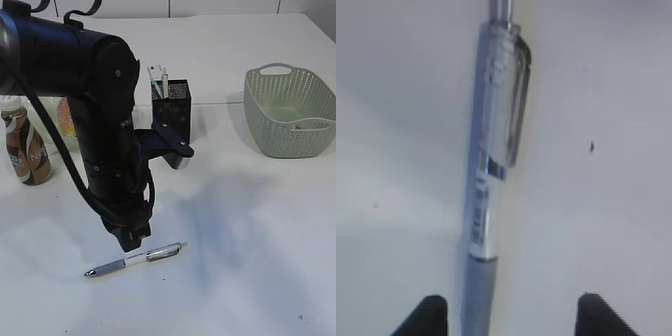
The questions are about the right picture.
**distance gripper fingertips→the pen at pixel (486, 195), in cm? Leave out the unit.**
6.1

